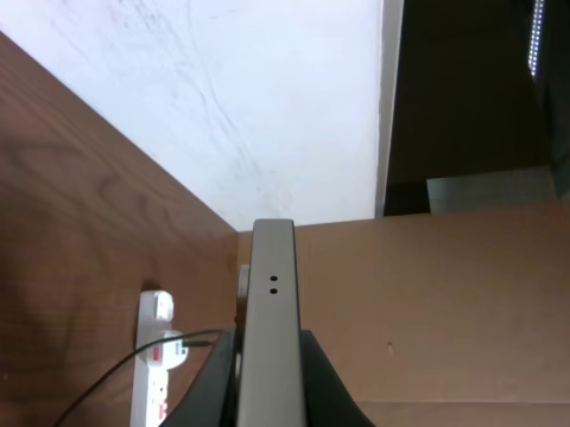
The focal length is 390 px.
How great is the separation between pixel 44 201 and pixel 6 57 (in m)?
0.140

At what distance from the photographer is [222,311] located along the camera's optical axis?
88.2cm

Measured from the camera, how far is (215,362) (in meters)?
0.074

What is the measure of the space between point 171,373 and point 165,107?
42.3 cm

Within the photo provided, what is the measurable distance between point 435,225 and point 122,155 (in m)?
0.695

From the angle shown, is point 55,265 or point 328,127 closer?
point 55,265

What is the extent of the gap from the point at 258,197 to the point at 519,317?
0.602m

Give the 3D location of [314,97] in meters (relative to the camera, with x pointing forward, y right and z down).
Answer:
(0.473, 0.035, -0.142)

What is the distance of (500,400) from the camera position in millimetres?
776

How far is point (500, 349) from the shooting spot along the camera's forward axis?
80.2 cm

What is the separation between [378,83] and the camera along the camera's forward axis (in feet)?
1.497

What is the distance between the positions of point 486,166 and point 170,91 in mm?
874

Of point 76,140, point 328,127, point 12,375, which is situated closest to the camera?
point 12,375

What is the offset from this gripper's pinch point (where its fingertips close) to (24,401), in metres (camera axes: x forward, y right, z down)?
(0.254, -0.239, 0.140)

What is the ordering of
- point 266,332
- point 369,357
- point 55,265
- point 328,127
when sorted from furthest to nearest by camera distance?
point 369,357 > point 328,127 > point 55,265 > point 266,332

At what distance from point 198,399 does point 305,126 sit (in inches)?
19.70

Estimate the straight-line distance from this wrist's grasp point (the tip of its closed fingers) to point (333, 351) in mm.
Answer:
840

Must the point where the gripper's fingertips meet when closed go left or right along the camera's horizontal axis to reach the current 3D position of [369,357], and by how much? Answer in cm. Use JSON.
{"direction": "right", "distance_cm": 19.0}

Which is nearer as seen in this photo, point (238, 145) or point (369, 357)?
point (238, 145)

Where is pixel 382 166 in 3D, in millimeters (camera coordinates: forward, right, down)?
(677, 170, -82)

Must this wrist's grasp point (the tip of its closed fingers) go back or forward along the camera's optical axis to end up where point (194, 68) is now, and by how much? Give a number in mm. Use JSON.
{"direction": "forward", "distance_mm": 317}

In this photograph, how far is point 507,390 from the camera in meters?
0.778

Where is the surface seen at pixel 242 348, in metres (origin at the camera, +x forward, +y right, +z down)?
(0.079, -0.009, 0.028)

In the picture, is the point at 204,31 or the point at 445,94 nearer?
the point at 204,31

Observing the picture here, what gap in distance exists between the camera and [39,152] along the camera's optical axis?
390 millimetres

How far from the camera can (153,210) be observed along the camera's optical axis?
60.9 cm

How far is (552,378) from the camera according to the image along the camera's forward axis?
2.513 ft
